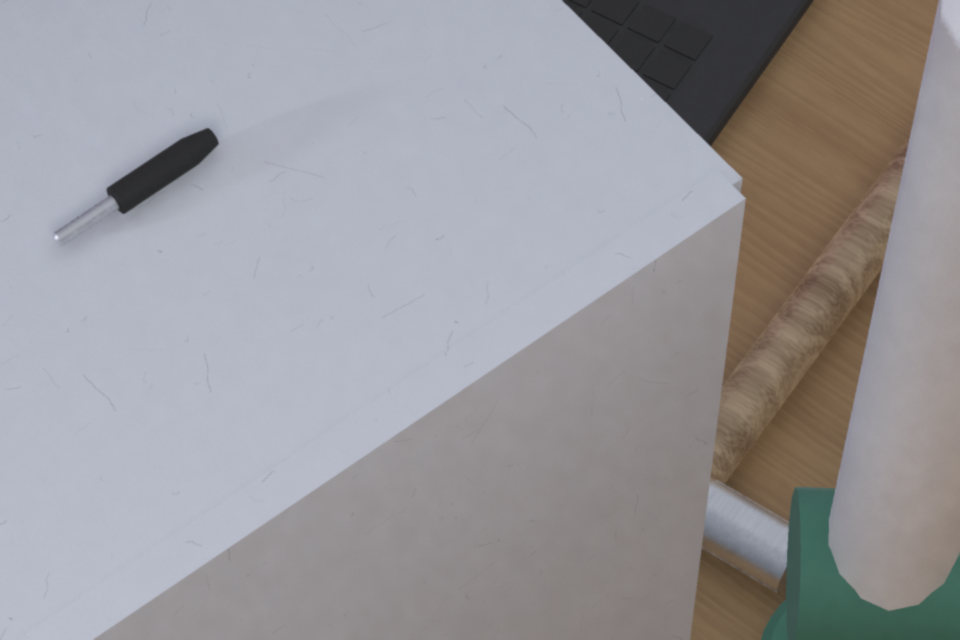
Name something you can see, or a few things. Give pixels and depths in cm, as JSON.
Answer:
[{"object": "plug", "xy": [143, 182], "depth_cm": 68.4}]

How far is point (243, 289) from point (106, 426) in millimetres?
48

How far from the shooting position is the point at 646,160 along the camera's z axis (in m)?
0.695

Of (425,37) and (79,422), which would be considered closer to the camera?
(79,422)

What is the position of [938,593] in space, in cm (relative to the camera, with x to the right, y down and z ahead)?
(16.0, 9.6, 98.8)

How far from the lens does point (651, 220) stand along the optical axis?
685mm

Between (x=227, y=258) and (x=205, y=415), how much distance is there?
0.144 feet

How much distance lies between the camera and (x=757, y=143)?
125.5 cm

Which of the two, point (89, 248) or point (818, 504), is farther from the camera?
point (818, 504)

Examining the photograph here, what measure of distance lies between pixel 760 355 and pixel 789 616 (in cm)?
16.6

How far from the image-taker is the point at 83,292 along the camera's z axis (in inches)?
26.63

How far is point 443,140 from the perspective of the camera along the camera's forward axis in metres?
0.699

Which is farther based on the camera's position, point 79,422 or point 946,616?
point 946,616

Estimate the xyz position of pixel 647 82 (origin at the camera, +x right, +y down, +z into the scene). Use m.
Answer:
(0.075, -0.106, 1.257)

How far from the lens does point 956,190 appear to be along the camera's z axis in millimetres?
773

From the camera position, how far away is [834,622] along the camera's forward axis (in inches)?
39.12

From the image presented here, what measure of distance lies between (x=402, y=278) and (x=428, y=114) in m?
0.049

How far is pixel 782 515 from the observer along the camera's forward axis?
1.156 m
